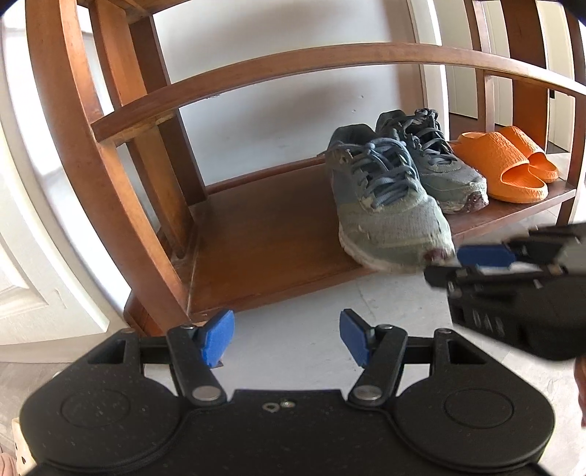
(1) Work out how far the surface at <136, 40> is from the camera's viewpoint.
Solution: 27.0 cm
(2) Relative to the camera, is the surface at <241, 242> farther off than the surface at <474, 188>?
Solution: Yes
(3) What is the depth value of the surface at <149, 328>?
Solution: 31.4 cm
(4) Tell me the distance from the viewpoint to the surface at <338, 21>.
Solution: 38.7 cm
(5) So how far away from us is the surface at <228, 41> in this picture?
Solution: 39.2 cm
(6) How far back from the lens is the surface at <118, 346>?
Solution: 7.8 cm
